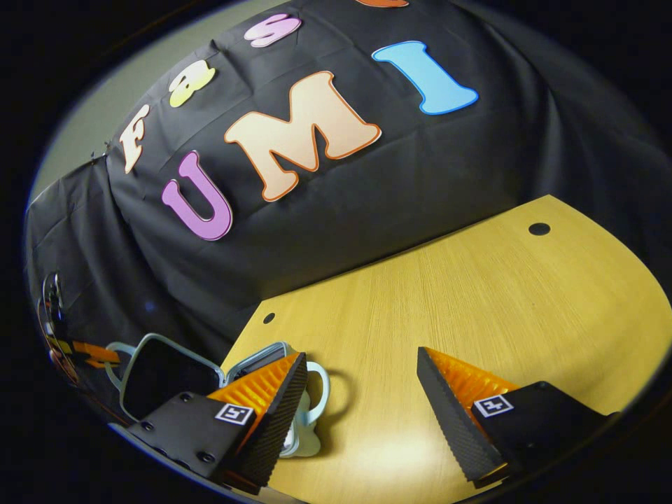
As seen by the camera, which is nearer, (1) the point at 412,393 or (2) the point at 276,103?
(1) the point at 412,393

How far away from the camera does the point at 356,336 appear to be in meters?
0.455

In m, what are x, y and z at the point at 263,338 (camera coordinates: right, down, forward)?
(-0.233, 0.302, 0.628)

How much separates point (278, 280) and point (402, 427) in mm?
628

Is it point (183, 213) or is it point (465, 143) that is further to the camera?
point (183, 213)

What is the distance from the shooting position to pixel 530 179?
0.427 meters

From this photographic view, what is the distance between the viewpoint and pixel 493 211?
510mm

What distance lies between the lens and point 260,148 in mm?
525

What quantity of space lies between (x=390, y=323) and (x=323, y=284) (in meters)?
0.341

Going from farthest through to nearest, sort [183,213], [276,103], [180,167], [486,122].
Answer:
[183,213], [180,167], [276,103], [486,122]

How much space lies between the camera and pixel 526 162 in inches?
15.86

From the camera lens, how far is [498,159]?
0.424 m

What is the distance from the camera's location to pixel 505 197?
0.478 metres

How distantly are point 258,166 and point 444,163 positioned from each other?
48.8 centimetres

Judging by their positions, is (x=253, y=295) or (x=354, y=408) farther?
(x=253, y=295)

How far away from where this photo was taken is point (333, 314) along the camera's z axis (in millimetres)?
565

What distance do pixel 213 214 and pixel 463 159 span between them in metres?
0.744

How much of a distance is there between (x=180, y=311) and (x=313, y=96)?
1.049 m

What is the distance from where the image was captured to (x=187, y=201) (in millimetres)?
628

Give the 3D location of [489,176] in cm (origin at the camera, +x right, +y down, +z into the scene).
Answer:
(39.8, -23.4, 45.8)

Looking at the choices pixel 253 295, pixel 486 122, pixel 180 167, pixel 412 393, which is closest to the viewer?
pixel 412 393

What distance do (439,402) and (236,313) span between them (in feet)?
3.150

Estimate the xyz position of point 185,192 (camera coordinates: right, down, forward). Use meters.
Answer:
(-0.515, -0.229, 0.609)
